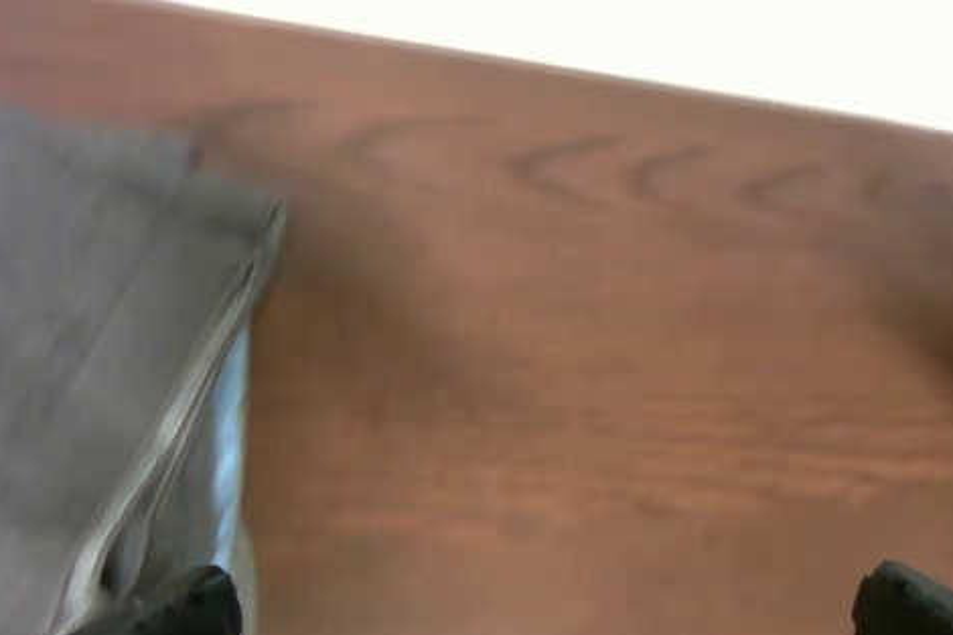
Input: How far do I need to slide sideways to line up with the grey garment at x=37, y=347?
Output: 20 cm left
Input: How far away along the pointing direction is the grey garment at x=37, y=347 from the gripper fingertips?
Output: 16 cm
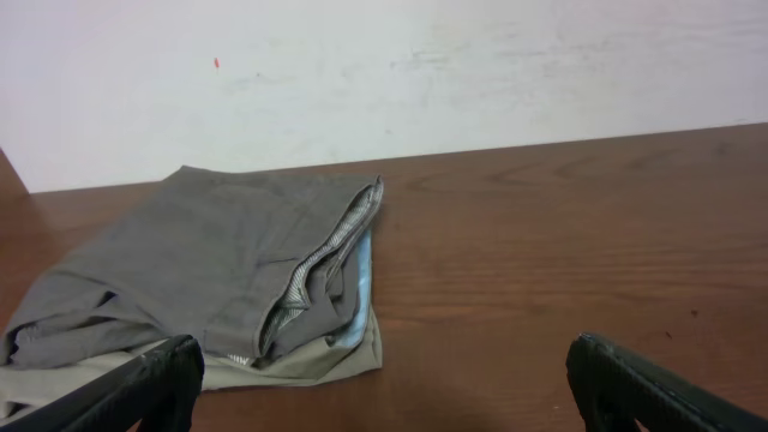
Input: How far do I need to slide sideways to line up with the grey garment at x=216, y=270?
Output: 13 cm left
Input: How far away along the pointing direction is the grey garment at x=216, y=270 from the gripper fingertips?
Output: 18 cm
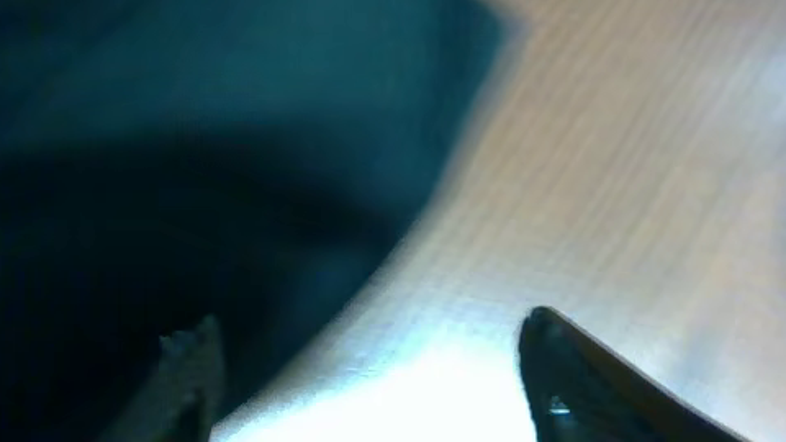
Input: How far do I need to slide sideways to line up with the black cloth at x=140, y=99?
Output: 6 cm left
Input: How far away along the pointing direction is the black cloth at x=140, y=99 from the gripper fingertips?
Output: 5 cm
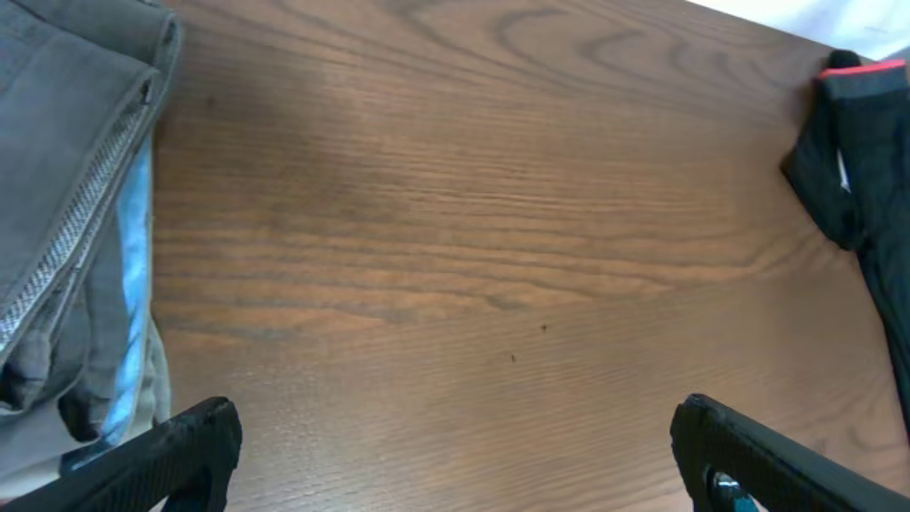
Input: How far do I need to slide sideways to line up with the folded grey garment at x=64, y=171?
Output: 16 cm left
Input: How far away along the pointing direction is the folded grey garment at x=64, y=171 from the gripper fingertips?
Output: 11 cm
